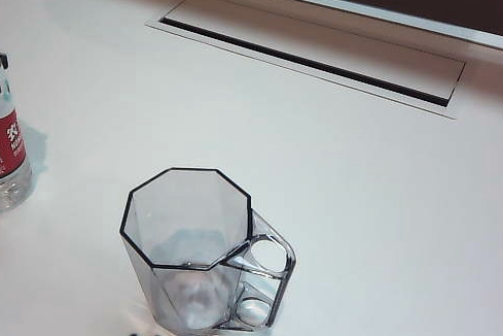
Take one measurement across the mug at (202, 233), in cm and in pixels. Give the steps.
Actual size ≈ 12.5 cm
Endpoints: (176, 168), (241, 330)
Size in the image = √((241 − 176)² + (330 − 168)²) = 175 px
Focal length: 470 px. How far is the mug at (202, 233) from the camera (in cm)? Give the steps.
Depth = focal length × actual size / size in the image = 470 × 12.5 / 175 = 33.6 cm
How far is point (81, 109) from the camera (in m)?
0.52
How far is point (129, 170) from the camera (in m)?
0.45
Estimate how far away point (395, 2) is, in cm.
59.0
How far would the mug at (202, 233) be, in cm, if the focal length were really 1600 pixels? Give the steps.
Depth = focal length × actual size / size in the image = 1600 × 12.5 / 175 = 114.3 cm
